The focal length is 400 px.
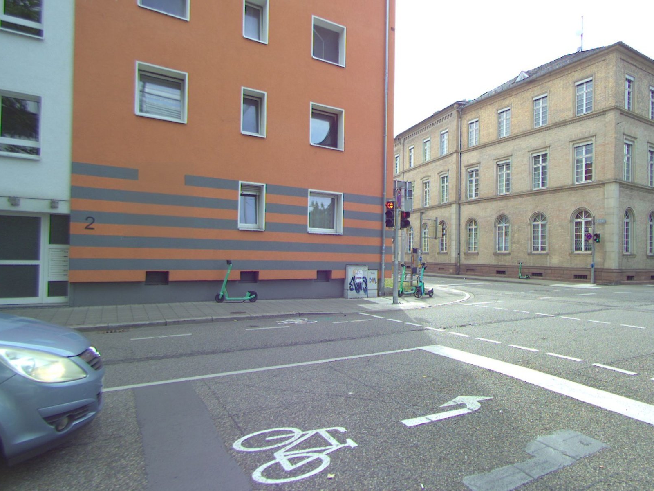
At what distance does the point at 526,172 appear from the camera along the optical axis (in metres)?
27.9

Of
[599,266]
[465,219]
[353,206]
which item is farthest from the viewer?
[465,219]

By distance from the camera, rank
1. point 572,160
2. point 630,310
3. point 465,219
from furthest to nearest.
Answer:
point 465,219 > point 572,160 > point 630,310

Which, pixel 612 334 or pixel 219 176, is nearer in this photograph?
pixel 612 334

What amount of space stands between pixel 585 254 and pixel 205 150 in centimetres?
2332

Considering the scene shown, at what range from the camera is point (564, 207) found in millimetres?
25325

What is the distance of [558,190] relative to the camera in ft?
84.3

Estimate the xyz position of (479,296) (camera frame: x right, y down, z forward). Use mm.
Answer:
(5421, 1753, 13934)

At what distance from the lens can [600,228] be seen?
23.3 m

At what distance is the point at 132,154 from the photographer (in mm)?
10817

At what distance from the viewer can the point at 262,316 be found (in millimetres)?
9499

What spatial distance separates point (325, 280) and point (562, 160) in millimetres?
20560

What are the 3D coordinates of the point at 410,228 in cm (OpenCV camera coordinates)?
(853, -160, 4040)

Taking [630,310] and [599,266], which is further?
[599,266]

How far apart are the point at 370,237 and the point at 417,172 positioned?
87.9 feet

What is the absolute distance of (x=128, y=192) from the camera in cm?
1070

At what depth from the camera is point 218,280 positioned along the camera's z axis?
12.0m

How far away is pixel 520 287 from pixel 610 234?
998 cm

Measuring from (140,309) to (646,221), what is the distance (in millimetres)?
30219

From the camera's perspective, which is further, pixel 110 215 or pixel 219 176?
pixel 219 176

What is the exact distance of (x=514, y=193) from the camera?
28671mm

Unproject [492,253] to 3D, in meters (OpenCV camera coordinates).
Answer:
(12.77, 0.58, 30.30)

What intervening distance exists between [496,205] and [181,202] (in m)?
25.4
